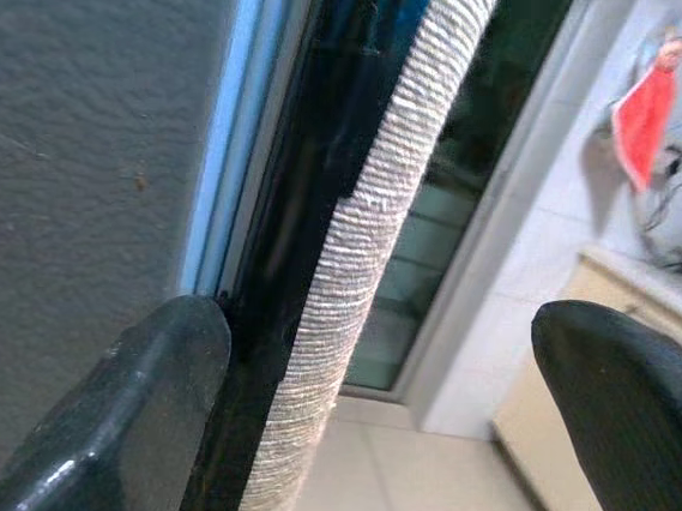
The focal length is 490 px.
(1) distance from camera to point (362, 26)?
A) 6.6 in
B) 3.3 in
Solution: B
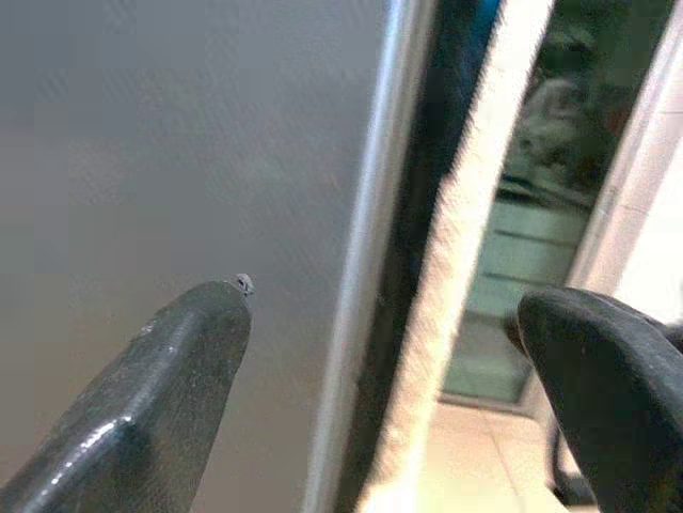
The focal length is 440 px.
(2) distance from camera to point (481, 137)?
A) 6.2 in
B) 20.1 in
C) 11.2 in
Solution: A
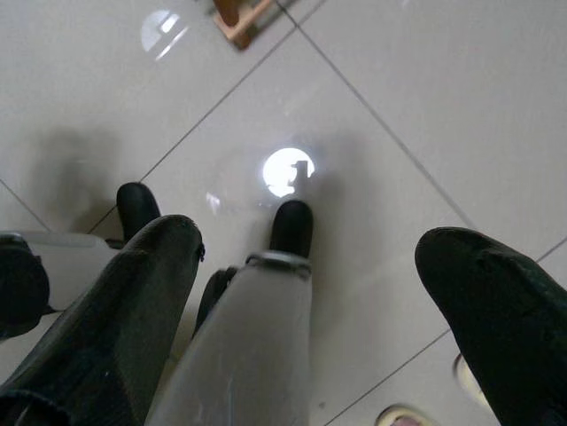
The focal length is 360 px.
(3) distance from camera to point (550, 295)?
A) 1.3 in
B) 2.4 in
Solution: B
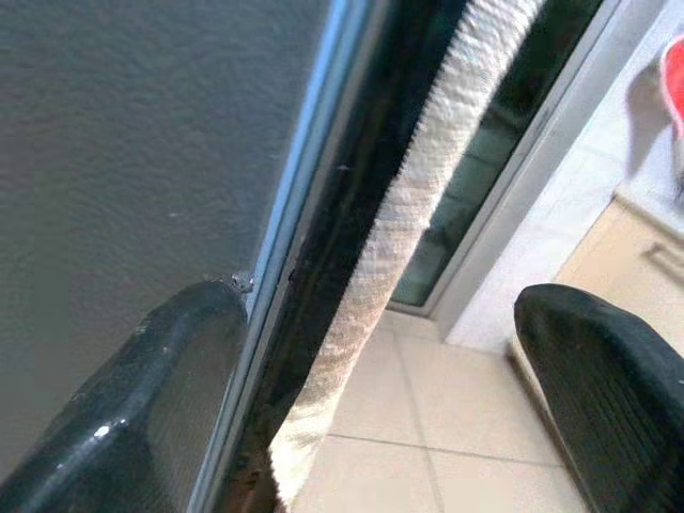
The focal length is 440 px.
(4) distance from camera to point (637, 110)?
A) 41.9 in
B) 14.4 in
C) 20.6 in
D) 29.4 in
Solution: A
